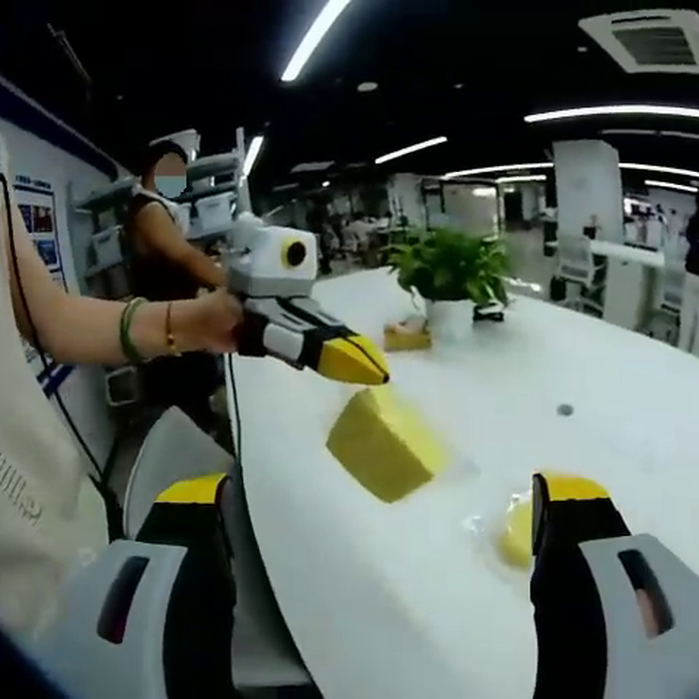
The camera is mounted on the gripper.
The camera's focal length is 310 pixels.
Teleop here, how wide is the square yellow block so I can set the jaws?
Answer: 8.6 centimetres
